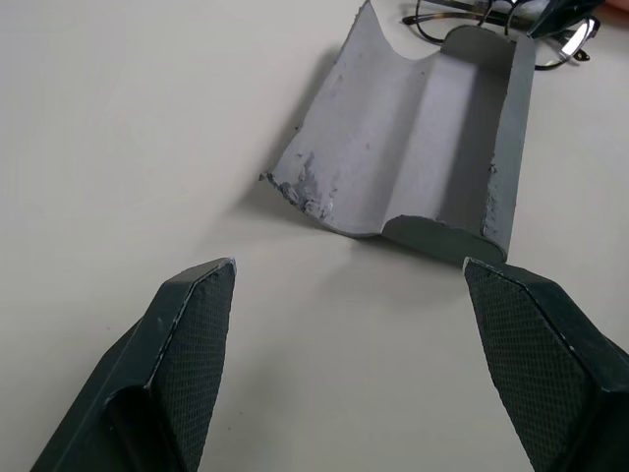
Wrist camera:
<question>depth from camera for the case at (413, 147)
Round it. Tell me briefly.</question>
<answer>That's 22 centimetres.</answer>
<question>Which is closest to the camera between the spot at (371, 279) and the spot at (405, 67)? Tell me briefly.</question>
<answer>That's the spot at (371, 279).</answer>
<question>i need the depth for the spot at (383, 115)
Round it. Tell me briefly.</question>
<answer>About 24 centimetres.</answer>
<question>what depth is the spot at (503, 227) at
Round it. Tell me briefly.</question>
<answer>I'd say 17 centimetres.</answer>
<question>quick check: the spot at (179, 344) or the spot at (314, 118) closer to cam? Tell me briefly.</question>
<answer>The closer one is the spot at (179, 344).</answer>
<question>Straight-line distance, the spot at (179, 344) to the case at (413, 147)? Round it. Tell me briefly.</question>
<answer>My estimate is 19 centimetres.</answer>
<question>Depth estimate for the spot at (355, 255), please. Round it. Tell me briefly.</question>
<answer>Roughly 19 centimetres.</answer>
